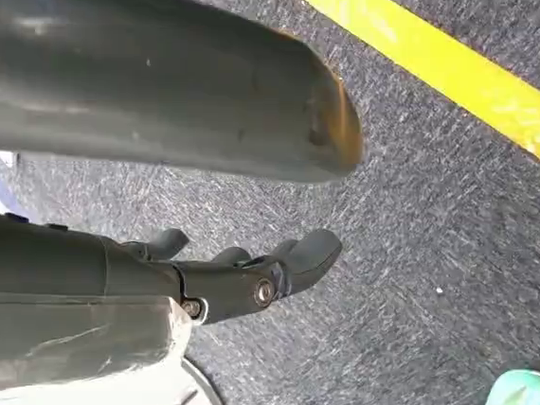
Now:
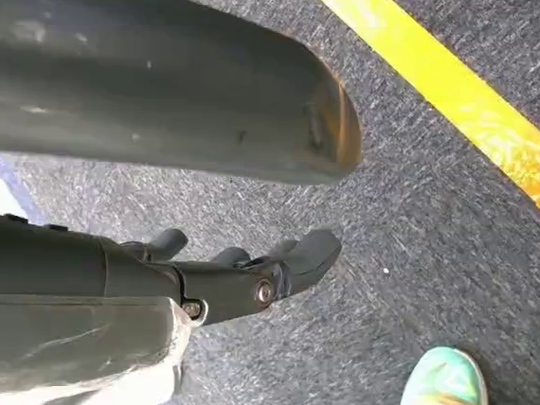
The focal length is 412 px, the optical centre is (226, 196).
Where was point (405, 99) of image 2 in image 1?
[435, 108]
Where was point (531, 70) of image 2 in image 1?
out of view
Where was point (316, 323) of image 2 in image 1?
[369, 354]
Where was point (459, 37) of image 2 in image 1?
[486, 37]
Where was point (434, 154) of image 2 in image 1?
[476, 161]
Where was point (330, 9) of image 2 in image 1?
[345, 30]
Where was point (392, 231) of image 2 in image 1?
[441, 247]
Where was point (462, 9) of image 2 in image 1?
[485, 9]
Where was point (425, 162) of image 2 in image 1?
[467, 170]
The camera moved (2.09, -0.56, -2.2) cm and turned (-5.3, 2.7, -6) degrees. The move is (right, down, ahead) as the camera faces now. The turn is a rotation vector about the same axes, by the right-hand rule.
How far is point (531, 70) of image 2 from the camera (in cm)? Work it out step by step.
Match in image 1: out of view, so can't triangulate
Depth by eye ≈ 49.5 cm
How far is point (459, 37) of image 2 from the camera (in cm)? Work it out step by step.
Match in image 1: (486, 37)
Lens distortion: small
Without the rotation = (486, 37) rotated by (5.3, -2.7, 6) degrees = (486, 25)
Disparity in x = 486 - 459 = 27 px
Pixels from centre = 486 - 226 = 260 px
Depth = (focal length × move right - pixels from centre × move ahead) / disparity = (412 × 2.09 - 260 × (-2.2)) / 27 = (861.08 - (-572)) / 27 = 1433.08 / 27 = 53.1 cm
